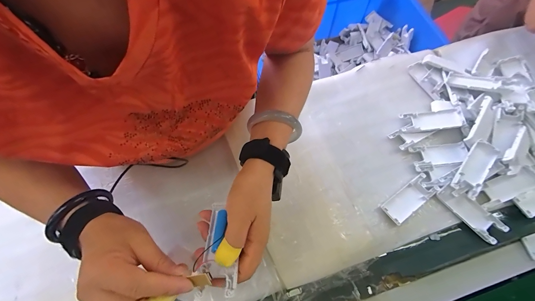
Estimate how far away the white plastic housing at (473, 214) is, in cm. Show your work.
Edge pixels: (436, 194), (497, 241)
Physical size: about 13.0 cm
Size in the image = sqrt((497 - 436)^2 + (241 - 194)^2) = 77 px
Focal length: about 240 px
Depth = focal length * physical size / size in the image = 240 * 13.0 / 77 = 40.5 cm
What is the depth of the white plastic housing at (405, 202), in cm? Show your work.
Edge pixels: (385, 212), (426, 175)
Physical size: about 9.6 cm
Size in the image = sqrt((426 - 385)^2 + (212 - 175)^2) = 55 px
Depth = focal length * physical size / size in the image = 240 * 9.6 / 55 = 41.9 cm
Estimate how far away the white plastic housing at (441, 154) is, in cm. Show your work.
Edge pixels: (422, 158), (467, 151)
Physical size: about 8.5 cm
Size in the image = sqrt((467 - 422)^2 + (158 - 151)^2) = 46 px
Depth = focal length * physical size / size in the image = 240 * 8.5 / 46 = 44.3 cm
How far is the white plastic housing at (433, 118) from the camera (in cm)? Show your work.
Edge pixels: (402, 127), (465, 119)
Physical size: about 12.4 cm
Size in the image = sqrt((465 - 402)^2 + (127 - 119)^2) = 64 px
Depth = focal length * physical size / size in the image = 240 * 12.4 / 64 = 46.5 cm
